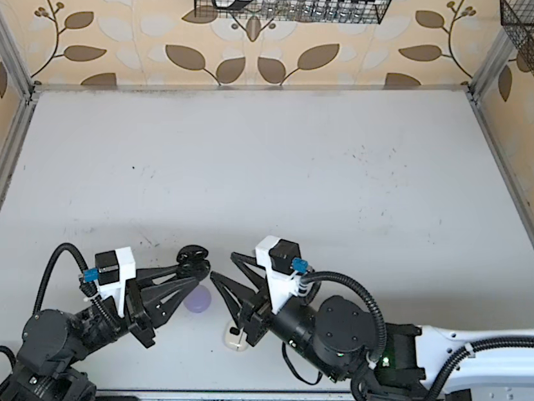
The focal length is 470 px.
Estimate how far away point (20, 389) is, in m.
0.597
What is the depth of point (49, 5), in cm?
107.7
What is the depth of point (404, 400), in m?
0.537
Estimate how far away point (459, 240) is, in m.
0.953
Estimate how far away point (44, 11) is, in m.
1.089
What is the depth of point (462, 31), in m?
1.125
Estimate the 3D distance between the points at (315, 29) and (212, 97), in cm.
30.3
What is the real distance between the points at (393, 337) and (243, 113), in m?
0.762
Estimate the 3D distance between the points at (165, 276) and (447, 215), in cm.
64.2
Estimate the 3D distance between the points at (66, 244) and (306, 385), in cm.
36.8
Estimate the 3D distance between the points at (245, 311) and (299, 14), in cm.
54.9
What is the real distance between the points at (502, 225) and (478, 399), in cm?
45.9
